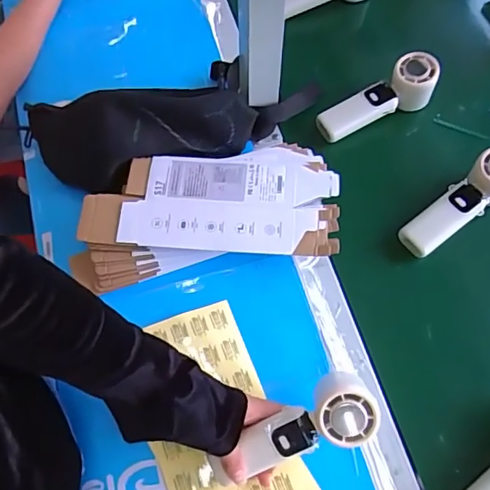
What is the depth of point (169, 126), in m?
0.587
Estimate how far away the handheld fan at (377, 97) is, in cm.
67.3
